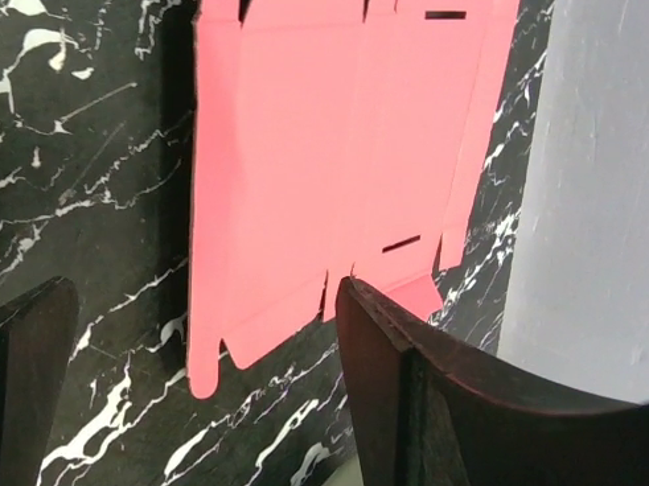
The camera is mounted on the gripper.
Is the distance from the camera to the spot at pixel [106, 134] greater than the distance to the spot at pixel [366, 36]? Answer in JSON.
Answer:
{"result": false}
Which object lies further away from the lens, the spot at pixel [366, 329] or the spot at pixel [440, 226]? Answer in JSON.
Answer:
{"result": "spot at pixel [440, 226]"}
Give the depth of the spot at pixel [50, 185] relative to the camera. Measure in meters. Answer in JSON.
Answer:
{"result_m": 0.150}
